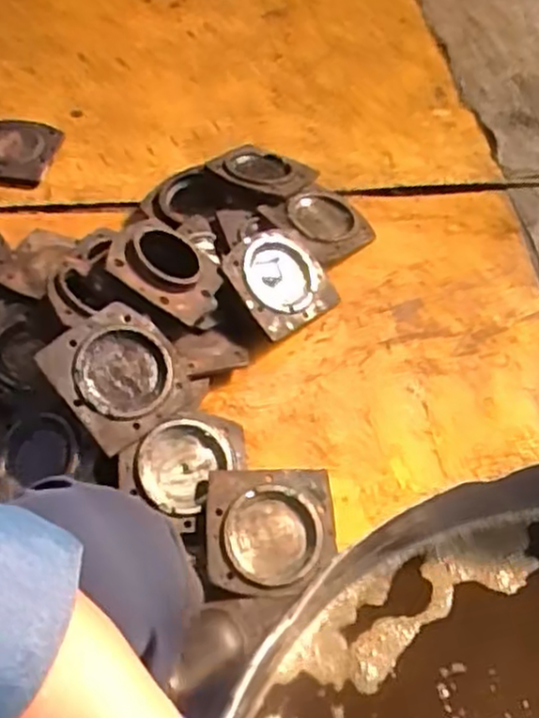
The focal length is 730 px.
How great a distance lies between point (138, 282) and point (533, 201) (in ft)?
2.752

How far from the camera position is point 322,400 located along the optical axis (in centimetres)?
111.1

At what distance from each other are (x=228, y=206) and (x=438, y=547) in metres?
1.062

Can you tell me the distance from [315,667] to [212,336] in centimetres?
69.8

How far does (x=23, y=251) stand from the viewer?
4.484 feet

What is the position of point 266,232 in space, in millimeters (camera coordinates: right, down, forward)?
(-6, -225, 1302)

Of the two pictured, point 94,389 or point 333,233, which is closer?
point 94,389

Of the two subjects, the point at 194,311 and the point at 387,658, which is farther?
the point at 194,311

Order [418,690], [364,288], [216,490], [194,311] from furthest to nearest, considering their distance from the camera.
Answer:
[364,288] → [194,311] → [216,490] → [418,690]

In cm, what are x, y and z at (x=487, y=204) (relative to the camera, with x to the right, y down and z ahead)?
(43.7, -30.9, 145.6)

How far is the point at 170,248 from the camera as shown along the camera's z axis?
1156mm

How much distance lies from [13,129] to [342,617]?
5.327ft

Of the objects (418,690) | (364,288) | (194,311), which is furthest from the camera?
(364,288)

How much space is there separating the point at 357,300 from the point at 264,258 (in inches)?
6.99

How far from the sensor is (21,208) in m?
1.563

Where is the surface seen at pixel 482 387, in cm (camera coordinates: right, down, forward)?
(32.7, 4.4, 111.5)

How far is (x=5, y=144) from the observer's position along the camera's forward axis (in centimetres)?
174.7

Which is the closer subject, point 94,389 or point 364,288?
point 94,389

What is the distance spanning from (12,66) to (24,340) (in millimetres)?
1847

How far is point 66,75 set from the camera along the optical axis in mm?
2618

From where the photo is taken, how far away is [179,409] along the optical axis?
3.245 feet

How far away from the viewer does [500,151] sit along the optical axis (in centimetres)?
161.0

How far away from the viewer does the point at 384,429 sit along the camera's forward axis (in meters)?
1.061
